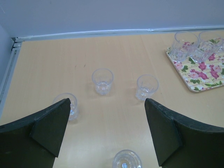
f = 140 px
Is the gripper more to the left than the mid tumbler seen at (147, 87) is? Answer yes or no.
yes
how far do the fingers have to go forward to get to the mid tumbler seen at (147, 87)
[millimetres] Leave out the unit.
198
